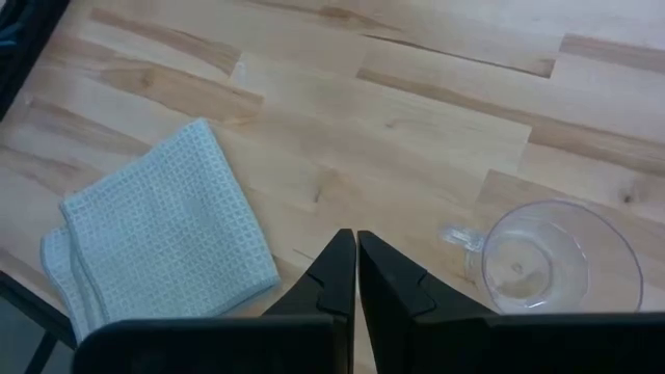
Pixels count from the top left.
Give me the range from the camera to the surface at (95, 34). (in mm) Return JSON. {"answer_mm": 412}
Give me the range from the camera to the surface at (379, 157). (in mm) Return JSON. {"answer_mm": 290}
Give me the range from the camera to the surface at (387, 26). (in mm) Return JSON. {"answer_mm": 317}
